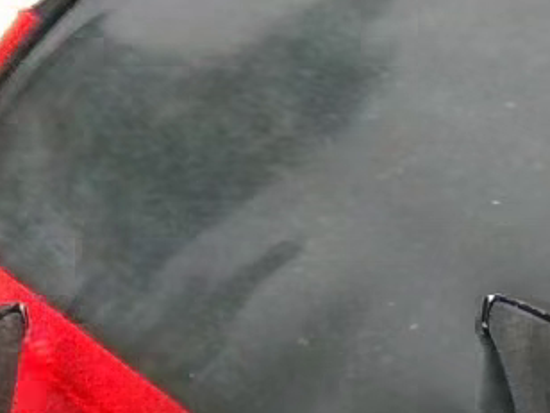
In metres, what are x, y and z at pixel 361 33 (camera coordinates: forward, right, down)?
(0.143, 0.016, -0.033)

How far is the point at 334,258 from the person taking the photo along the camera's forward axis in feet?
0.389

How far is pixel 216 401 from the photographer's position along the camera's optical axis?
0.351 ft

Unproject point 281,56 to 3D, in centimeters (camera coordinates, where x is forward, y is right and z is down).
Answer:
(14.2, 0.1, -2.9)

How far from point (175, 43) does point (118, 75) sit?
1.4 centimetres

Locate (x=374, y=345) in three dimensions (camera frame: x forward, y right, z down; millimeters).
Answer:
(111, 15, 22)

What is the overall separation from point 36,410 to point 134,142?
0.054 m

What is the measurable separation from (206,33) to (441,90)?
0.048 m

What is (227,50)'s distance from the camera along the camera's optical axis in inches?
5.63

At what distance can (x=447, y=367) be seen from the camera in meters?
0.109

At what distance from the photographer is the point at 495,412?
10.5 cm

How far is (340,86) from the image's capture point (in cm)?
13.7

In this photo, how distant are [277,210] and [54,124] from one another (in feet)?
0.162

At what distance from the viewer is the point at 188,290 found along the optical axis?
11.7cm

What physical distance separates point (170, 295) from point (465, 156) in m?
0.056

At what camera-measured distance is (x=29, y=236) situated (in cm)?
12.5

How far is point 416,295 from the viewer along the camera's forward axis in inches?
4.52

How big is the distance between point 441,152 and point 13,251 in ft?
0.258

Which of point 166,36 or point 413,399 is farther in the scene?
point 166,36
